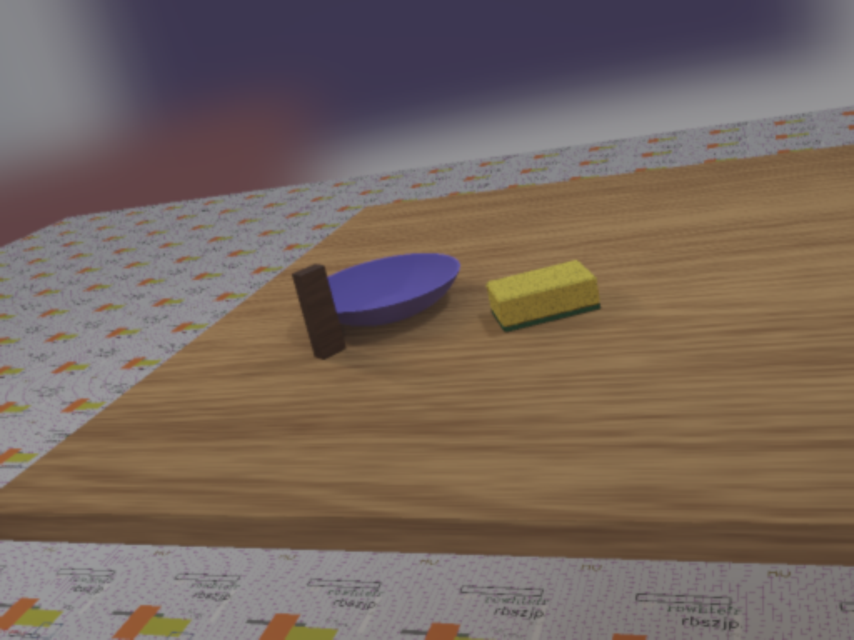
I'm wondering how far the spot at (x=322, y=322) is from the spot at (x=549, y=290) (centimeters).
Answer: 23.5cm
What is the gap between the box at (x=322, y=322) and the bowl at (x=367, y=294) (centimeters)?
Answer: 0.6cm
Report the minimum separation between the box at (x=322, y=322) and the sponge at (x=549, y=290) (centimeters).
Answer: 16.0cm
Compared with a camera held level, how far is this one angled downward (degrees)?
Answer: 20°
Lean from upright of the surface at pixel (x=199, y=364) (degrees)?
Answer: 90°
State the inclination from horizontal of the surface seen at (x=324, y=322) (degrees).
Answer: 90°
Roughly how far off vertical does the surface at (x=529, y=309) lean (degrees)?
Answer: 1°
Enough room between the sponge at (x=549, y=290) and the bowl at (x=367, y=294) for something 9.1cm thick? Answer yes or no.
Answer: no
